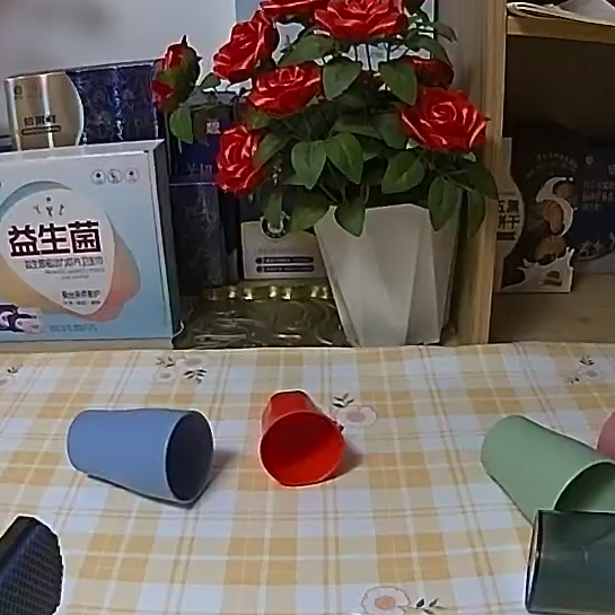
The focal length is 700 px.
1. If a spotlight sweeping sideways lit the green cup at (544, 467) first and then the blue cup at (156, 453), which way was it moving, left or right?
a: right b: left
b
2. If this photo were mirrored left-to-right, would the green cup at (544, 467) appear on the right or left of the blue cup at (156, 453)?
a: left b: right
a
